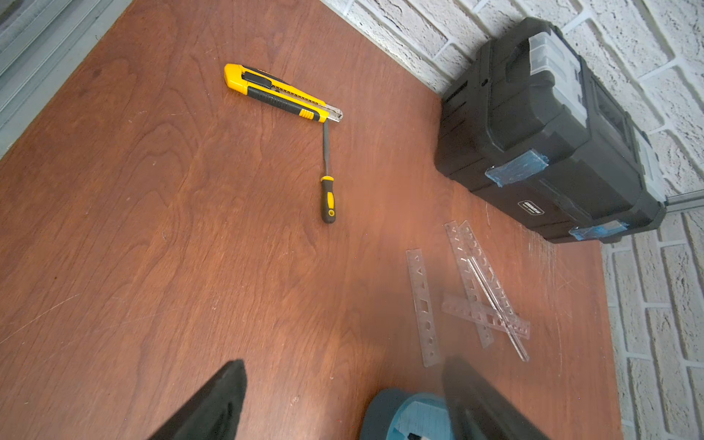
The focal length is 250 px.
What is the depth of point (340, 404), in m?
0.293
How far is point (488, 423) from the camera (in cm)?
6.5
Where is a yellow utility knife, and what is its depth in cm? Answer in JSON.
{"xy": [248, 80], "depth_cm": 31.0}
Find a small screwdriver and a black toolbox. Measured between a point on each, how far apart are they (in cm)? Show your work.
Small screwdriver: at (328, 197), depth ≈ 32.9 cm
Black toolbox: at (541, 144), depth ≈ 35.6 cm
Difference in the image plane ≈ 31.5 cm
Depth difference = 35.6 − 32.9 = 2.7 cm
Straight-line distance = √(difference in the image plane² + depth difference²) = √(31.5² + 2.7²) = 31.6 cm
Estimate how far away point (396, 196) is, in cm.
40.1
